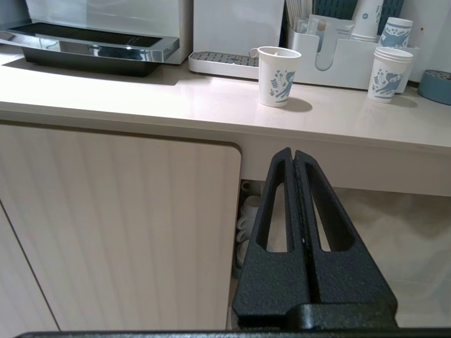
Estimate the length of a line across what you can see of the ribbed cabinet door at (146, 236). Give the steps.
Real size: about 40.4 cm
Opposite edges: (12, 224), (232, 244)
Size in pixels = sqrt((232 - 12)^2 + (244 - 224)^2) = 221 px
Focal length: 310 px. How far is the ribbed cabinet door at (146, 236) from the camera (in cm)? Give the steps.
Depth = focal length * real size / size in pixels = 310 * 40.4 / 221 = 56.7 cm
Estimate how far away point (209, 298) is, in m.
0.697
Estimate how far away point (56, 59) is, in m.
0.563
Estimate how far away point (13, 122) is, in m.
0.462
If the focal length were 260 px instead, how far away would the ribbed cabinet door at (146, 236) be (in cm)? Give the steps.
Depth = focal length * real size / size in pixels = 260 * 40.4 / 221 = 47.5 cm
